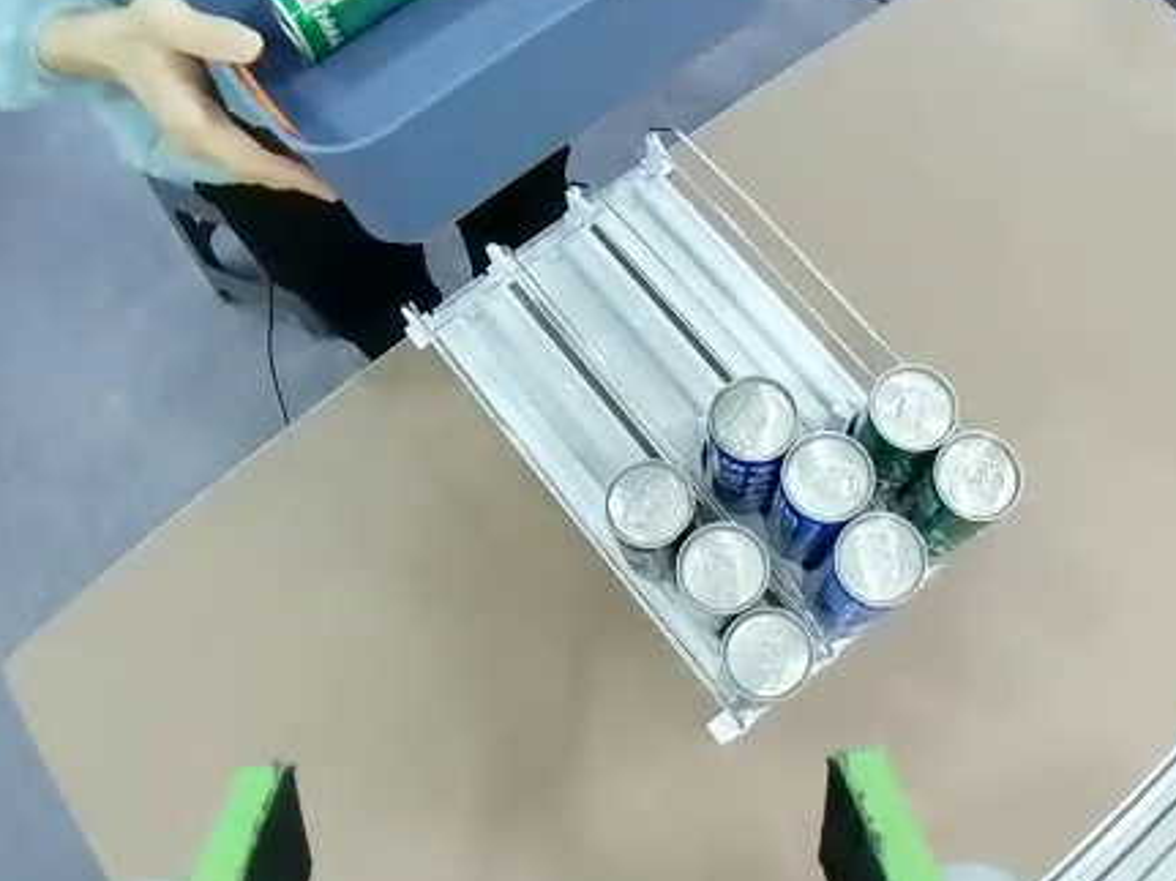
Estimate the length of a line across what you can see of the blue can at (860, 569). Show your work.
True span ≈ 4.5 cm
Opposite edges: (836, 545), (894, 603)
Span in the image = √((894 - 836)² + (603 - 545)²) = 82 px
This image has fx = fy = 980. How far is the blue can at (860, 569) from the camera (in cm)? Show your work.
Distance from the camera = focal length × true span / span in the image = 980 × 4.5 / 82 = 53.8 cm
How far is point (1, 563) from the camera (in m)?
1.66
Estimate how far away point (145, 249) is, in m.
1.82
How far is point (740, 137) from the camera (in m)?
0.74
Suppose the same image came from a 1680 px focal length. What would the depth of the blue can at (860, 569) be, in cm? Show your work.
Distance from the camera = focal length × true span / span in the image = 1680 × 4.5 / 82 = 92.2 cm
